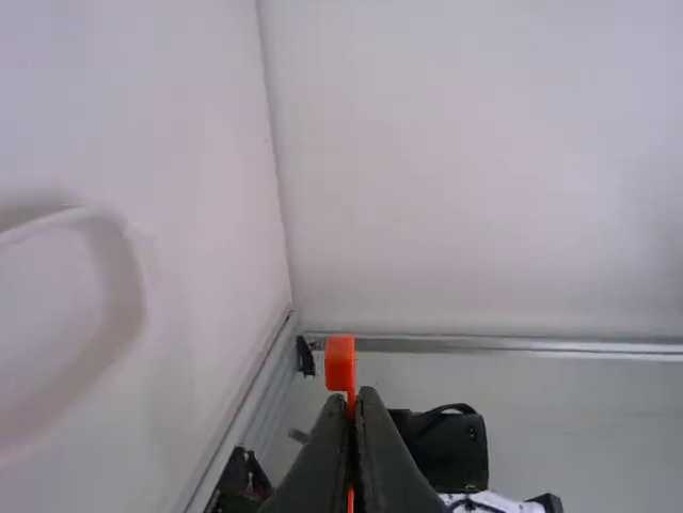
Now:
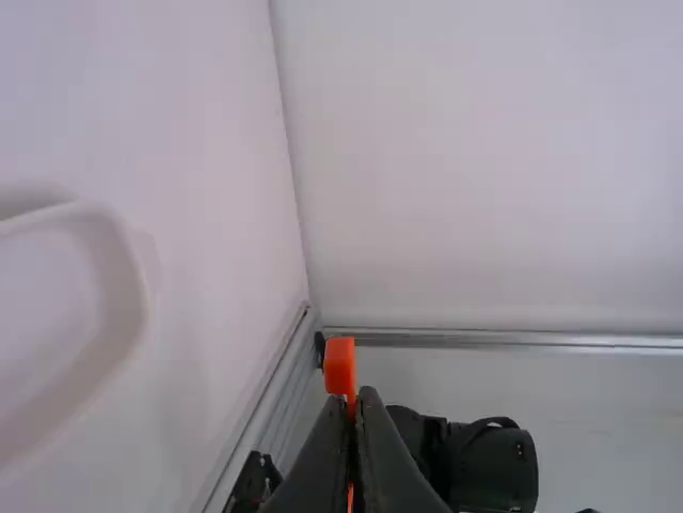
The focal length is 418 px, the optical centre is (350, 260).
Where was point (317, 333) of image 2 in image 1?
[299, 337]
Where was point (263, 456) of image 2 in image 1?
[246, 452]
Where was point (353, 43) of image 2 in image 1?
[338, 60]
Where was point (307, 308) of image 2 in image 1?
[290, 312]
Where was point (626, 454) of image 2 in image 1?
[590, 453]
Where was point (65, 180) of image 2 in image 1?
[74, 185]
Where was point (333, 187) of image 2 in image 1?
[317, 196]
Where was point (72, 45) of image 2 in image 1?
[82, 62]
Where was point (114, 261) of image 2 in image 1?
[117, 261]
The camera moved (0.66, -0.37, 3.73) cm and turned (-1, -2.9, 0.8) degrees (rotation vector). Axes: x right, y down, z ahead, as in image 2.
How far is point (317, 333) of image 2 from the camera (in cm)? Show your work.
Same point in image 1: (299, 337)
Lens distortion: small
Corrected for the turn = (299, 337) rotated by (1, 2.9, -0.8) degrees = (321, 330)
Parallax in x = 321 - 317 = 4 px, too small to triangulate
Depth by eye: about 93.0 cm
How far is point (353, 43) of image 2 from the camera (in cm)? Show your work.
Same point in image 1: (338, 60)
Lens distortion: small
Corrected for the turn = (338, 60) rotated by (1, 2.9, -0.8) degrees = (356, 51)
Parallax in y = 51 - 43 = 8 px, too small to triangulate
Depth by eye: about 78.6 cm
